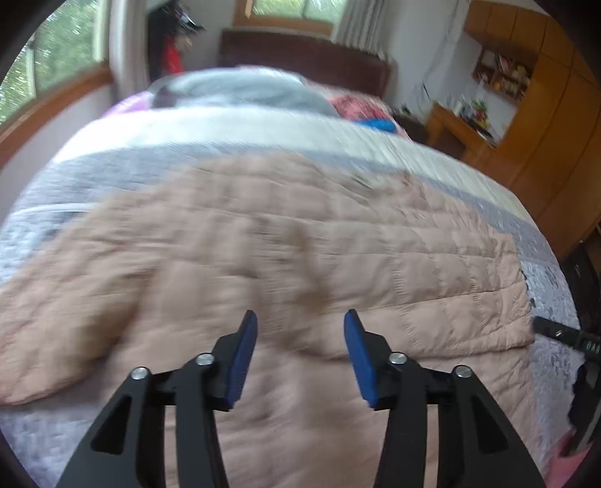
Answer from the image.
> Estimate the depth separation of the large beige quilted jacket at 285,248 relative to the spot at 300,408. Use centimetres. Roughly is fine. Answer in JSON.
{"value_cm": 8}
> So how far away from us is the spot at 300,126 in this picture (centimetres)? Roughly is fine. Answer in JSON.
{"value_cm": 40}
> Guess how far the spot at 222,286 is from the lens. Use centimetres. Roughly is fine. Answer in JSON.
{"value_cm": 18}
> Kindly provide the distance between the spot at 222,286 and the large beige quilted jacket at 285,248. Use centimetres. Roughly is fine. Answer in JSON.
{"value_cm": 7}
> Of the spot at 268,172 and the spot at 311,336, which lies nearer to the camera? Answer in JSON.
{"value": "spot at 311,336"}
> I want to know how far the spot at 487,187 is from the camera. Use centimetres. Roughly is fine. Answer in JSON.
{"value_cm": 46}
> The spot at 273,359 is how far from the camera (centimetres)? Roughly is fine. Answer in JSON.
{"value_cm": 15}
